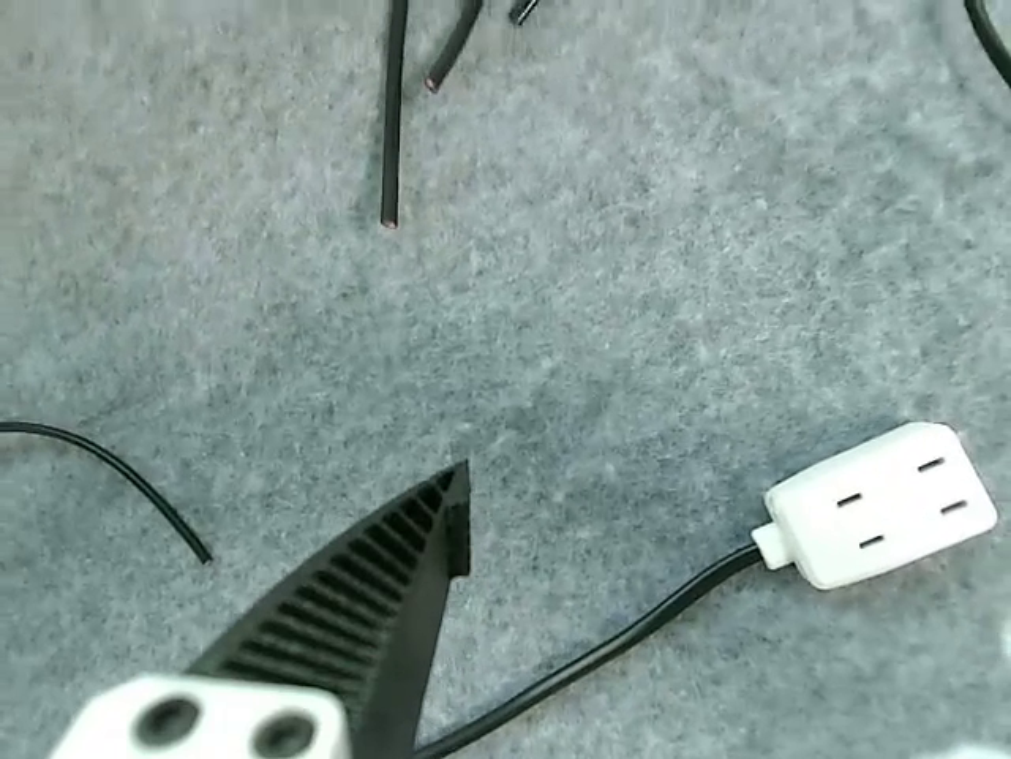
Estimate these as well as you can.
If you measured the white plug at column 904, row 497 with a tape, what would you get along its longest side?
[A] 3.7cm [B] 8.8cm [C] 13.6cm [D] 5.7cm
D
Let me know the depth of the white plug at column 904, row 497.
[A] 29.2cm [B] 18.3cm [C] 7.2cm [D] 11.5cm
B
